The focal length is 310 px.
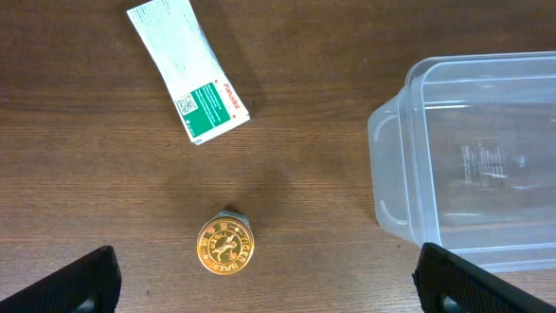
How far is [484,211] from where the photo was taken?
29.0 cm

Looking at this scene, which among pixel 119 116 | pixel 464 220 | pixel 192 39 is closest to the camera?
pixel 192 39

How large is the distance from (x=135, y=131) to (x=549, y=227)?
0.393 metres

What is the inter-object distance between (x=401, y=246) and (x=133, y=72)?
0.286 metres

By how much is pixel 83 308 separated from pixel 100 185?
205mm

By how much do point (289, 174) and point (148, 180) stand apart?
4.81 inches

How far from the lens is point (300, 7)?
294 mm

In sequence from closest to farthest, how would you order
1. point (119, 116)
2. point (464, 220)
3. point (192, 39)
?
point (192, 39) < point (119, 116) < point (464, 220)

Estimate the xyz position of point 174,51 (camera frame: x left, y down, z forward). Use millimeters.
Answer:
(82, -83, 241)

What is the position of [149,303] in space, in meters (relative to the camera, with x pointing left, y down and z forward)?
(0.107, 0.122, 0.251)

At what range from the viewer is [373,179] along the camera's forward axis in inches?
11.01

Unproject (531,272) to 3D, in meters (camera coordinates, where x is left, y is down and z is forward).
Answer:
(-0.235, 0.108, 0.289)

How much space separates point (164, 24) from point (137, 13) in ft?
0.078

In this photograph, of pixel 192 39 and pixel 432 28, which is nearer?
pixel 192 39

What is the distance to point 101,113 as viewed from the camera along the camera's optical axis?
26.4 centimetres

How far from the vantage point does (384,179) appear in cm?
26.2

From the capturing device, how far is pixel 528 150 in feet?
0.987

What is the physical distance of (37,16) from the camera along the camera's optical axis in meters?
0.267

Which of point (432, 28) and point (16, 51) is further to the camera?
point (432, 28)

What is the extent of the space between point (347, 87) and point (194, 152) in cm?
15.2

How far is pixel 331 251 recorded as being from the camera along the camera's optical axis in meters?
0.271

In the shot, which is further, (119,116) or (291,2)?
(291,2)

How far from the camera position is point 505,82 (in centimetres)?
24.6
